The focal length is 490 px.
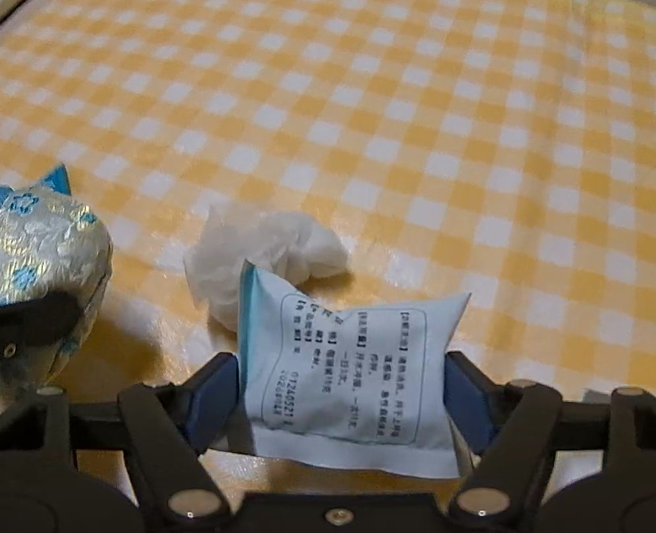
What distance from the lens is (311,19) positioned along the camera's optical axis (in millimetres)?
377

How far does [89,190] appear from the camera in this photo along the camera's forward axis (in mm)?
288

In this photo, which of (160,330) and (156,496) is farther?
(160,330)

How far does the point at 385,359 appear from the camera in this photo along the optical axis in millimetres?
124

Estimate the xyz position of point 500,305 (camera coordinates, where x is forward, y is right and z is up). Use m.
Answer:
(0.242, 0.088, -0.020)

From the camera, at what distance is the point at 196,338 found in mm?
241

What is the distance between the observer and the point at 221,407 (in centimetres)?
11.6

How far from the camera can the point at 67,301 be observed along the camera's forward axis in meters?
0.16

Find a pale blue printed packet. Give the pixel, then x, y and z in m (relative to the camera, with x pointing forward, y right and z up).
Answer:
[346,369], at (0.126, 0.005, -0.027)

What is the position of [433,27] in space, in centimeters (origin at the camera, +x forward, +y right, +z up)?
(36.7, 8.6, 19.7)

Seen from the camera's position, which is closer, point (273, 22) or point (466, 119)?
point (466, 119)

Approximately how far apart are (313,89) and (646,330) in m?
0.27

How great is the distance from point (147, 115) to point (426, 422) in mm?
294

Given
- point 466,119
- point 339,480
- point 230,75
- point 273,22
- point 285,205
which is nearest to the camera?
point 339,480

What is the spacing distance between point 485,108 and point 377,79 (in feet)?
0.26

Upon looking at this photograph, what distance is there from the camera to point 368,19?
1.232 ft

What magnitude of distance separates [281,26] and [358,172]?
17.3 centimetres

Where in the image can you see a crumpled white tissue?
(267, 256)

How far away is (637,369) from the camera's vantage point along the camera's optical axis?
21.2 cm
